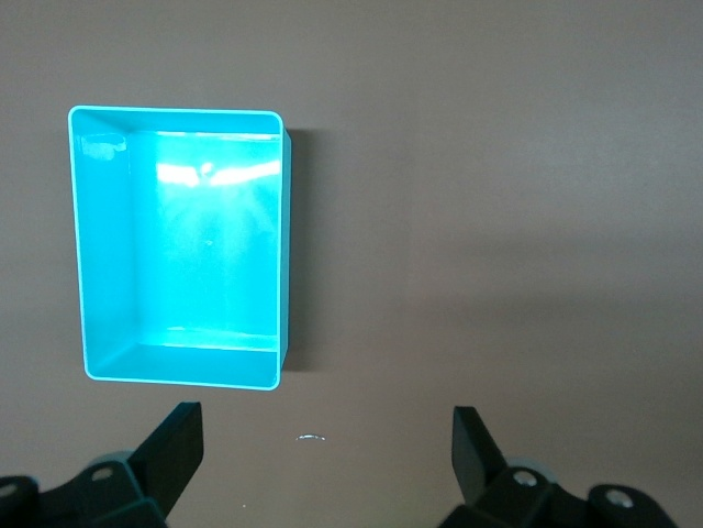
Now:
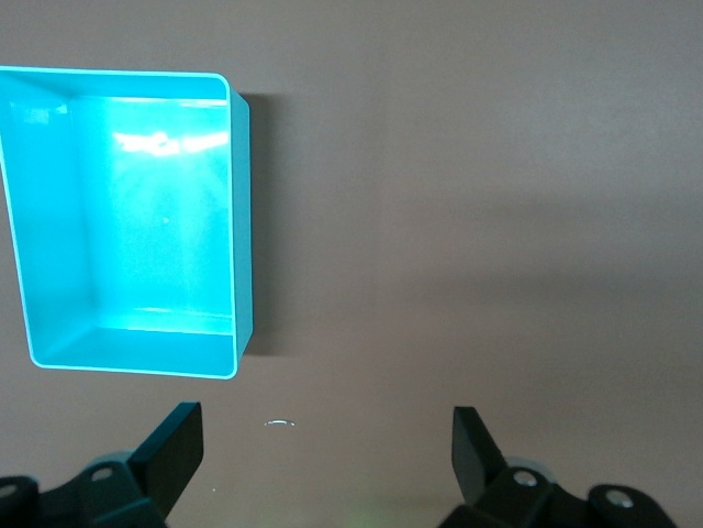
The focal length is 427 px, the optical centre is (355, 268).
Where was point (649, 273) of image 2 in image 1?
[658, 291]
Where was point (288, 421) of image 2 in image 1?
[319, 436]
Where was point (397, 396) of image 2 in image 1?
[424, 410]
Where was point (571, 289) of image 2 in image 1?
[586, 307]
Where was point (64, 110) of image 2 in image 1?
[123, 143]
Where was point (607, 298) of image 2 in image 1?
[620, 315]
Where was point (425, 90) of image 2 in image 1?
[451, 126]
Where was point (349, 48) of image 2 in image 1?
[383, 90]
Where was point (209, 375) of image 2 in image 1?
[253, 387]
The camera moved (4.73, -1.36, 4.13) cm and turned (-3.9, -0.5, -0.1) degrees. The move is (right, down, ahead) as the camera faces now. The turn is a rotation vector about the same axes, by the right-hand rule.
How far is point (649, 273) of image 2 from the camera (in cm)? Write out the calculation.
Match in image 1: (658, 291)
Lens distortion: small
Without the rotation = (658, 291) rotated by (3.9, 0.5, 0.1) degrees = (663, 262)
Shift in x = 663 - 649 = 14 px
Pixels from centre = 663 - 355 = 308 px
Depth = (focal length · move right - pixels from centre · move ahead) / shift = (427 · 4.73 - 308 · 4.13) / 14 = (2019.71 - 1272.04) / 14 = 747.67 / 14 = 53.4 cm
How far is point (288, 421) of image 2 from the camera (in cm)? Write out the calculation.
Match in image 1: (319, 436)
Lens distortion: small
Without the rotation = (319, 436) rotated by (3.9, 0.5, 0.1) degrees = (323, 403)
Shift in x = 323 - 288 = 35 px
Pixels from centre = 323 - 355 = -32 px
Depth = (focal length · move right - pixels from centre · move ahead) / shift = (427 · 4.73 - (-32) · 4.13) / 35 = (2019.71 - (-132.16)) / 35 = 2151.87 / 35 = 61.5 cm
